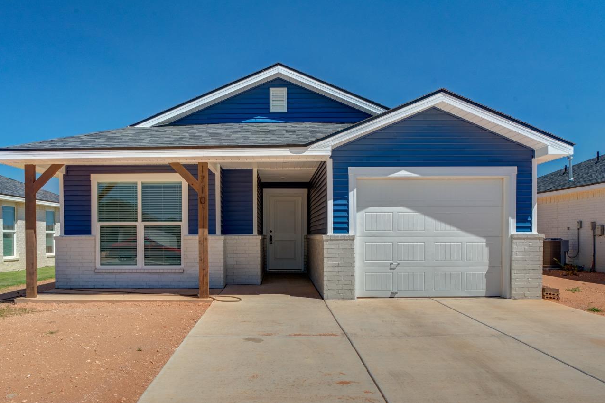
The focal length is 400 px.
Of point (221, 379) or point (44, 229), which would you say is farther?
point (44, 229)

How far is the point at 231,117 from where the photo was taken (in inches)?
428

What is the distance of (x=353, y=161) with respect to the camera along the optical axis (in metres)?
7.77

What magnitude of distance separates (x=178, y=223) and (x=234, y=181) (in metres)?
1.76

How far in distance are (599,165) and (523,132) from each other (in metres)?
11.3

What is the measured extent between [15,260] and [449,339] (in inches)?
593

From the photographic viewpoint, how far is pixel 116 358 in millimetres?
4351

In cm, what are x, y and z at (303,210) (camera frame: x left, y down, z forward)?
(-3, 28, 1241)

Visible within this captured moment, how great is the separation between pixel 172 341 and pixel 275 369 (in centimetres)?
168

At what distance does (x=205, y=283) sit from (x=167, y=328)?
6.34ft

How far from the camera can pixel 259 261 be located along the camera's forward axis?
9.70 m

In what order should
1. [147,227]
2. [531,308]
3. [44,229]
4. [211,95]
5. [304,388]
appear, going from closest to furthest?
[304,388]
[531,308]
[147,227]
[211,95]
[44,229]

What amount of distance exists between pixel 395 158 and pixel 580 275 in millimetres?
8988

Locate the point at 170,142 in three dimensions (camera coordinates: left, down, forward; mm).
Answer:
(2647, -1183, 7873)

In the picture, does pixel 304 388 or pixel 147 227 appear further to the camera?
pixel 147 227

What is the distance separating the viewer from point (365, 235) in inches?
308

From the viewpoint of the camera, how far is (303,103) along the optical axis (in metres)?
11.0

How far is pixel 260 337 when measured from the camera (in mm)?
5168

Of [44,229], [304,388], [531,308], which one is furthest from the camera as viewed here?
[44,229]

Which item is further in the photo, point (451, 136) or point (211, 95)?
point (211, 95)

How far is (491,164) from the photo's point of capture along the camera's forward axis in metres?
7.86

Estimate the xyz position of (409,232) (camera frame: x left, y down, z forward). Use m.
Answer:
(-2.09, 0.60, 7.86)

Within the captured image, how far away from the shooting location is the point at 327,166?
785 centimetres
